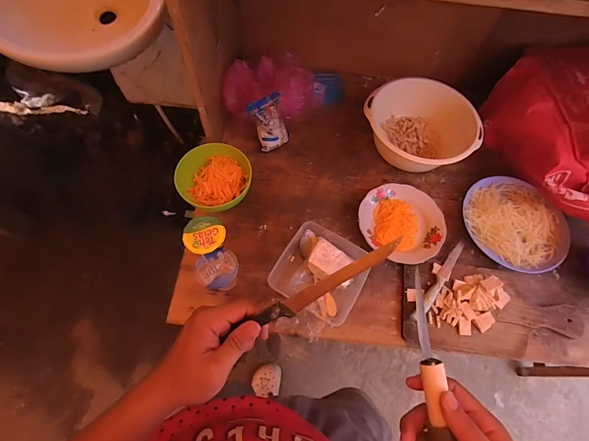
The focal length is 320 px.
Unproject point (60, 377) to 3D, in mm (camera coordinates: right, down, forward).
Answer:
(-918, 618, 1245)

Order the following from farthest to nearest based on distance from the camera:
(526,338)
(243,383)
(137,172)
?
(137,172) > (243,383) > (526,338)

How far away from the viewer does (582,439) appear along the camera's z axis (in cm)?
116.9

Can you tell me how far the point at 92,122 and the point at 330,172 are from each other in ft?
4.67

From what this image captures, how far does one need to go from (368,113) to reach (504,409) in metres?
1.25

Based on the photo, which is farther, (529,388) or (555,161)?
(529,388)

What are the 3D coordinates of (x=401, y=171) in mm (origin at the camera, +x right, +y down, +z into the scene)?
(252, -115, 743)

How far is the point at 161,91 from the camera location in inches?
49.88

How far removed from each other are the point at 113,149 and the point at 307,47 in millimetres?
1214

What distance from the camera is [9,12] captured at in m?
0.69

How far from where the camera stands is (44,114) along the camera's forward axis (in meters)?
1.55

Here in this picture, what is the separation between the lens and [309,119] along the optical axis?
0.81 m

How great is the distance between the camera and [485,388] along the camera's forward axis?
1.23 metres

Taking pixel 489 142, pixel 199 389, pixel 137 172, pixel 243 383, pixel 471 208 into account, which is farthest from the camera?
pixel 137 172

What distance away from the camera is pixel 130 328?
1408 mm

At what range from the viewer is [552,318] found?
0.60 meters

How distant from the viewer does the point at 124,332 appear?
1.39m

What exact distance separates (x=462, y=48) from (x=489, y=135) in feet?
0.73

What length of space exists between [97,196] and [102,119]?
390 mm

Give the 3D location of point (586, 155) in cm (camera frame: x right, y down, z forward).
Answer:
(61.1, -13.7, 66.4)

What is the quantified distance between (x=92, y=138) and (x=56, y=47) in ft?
3.07

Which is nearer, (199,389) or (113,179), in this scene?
(199,389)

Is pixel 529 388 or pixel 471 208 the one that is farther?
pixel 529 388
